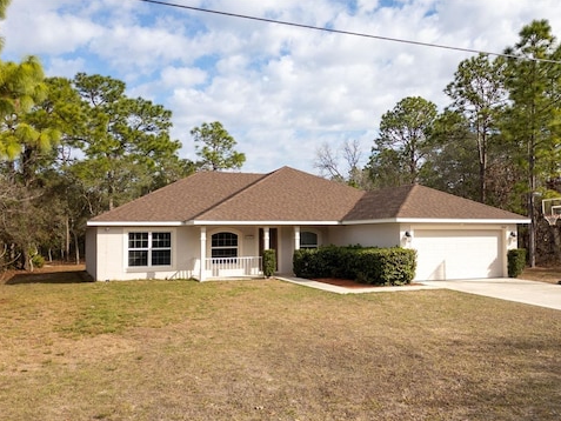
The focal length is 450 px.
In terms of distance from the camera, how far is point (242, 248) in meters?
19.7

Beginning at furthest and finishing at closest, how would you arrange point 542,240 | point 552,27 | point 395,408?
point 542,240 > point 552,27 > point 395,408

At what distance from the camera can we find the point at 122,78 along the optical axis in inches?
1362

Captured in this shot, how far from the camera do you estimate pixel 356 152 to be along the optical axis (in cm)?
4428

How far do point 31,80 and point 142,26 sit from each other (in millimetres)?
3906

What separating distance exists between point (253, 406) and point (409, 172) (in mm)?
36093

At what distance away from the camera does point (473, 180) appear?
3138 centimetres

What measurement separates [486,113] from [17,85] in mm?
25697

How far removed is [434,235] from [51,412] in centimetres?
1469

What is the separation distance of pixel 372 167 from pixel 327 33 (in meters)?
32.3

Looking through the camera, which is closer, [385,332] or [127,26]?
[385,332]

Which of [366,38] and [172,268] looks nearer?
[366,38]

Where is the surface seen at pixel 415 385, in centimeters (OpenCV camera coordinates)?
(165, 213, 537)

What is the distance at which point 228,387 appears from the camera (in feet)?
18.0

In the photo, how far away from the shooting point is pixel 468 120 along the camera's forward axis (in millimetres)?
29095

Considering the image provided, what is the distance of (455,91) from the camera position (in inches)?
1115

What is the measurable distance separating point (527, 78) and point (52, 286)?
23527 mm

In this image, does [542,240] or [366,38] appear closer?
[366,38]

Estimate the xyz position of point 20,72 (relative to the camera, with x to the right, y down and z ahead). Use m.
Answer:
(-4.24, -2.26, 7.73)

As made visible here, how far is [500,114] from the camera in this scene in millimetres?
24512

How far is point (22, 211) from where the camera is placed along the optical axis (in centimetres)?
2106

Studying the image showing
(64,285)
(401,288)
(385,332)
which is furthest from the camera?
(64,285)

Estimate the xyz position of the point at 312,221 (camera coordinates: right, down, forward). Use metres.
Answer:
(1.36, 0.48, 18.95)
